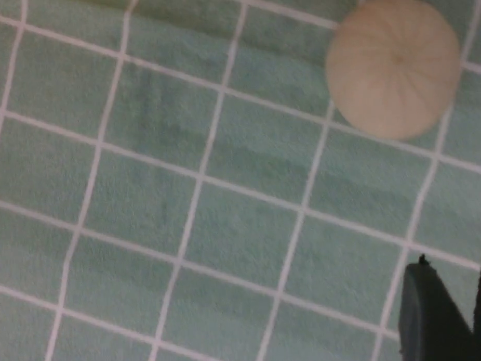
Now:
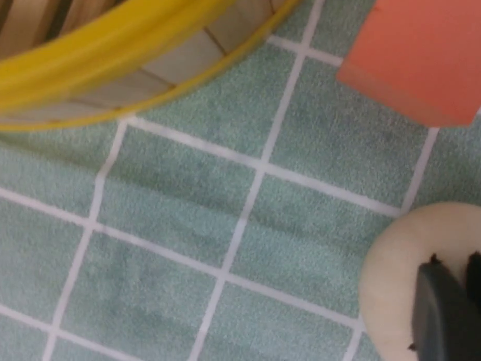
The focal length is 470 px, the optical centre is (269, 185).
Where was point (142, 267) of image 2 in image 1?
[161, 88]
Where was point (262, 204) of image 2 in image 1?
[248, 30]
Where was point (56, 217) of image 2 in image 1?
[96, 52]
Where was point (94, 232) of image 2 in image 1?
[124, 62]
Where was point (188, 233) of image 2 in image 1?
[194, 58]
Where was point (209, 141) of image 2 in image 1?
out of view
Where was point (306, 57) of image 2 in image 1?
out of view
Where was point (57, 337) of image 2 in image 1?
[102, 148]
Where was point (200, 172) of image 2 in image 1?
[200, 8]
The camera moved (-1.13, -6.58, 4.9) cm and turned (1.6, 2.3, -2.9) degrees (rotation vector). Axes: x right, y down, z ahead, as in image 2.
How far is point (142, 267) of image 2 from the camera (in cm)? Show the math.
Match in image 1: (161, 88)
Lens distortion: small
Without the rotation = (161, 88) rotated by (-1.6, -2.3, 2.9) degrees = (146, 95)
Disparity in y = 95 - 267 = -172 px
Pixels from centre = 95 - 185 = -90 px
Depth = (focal length × move down - pixels from centre × move ahead) / disparity = (470 × (-6.58) - (-90) × 4.9) / (-172) = (-3092.6 - (-441)) / (-172) = -2651.6 / (-172) = 15.4 cm
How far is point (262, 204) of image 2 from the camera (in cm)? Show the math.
Match in image 1: (248, 30)
Lens distortion: small
Without the rotation = (248, 30) rotated by (-1.6, -2.3, 2.9) degrees = (237, 43)
Disparity in y = 43 - 204 = -161 px
Pixels from centre = 43 - 185 = -142 px
Depth = (focal length × move down - pixels from centre × move ahead) / disparity = (470 × (-6.58) - (-142) × 4.9) / (-161) = (-3092.6 - (-695.8)) / (-161) = -2396.8 / (-161) = 14.9 cm
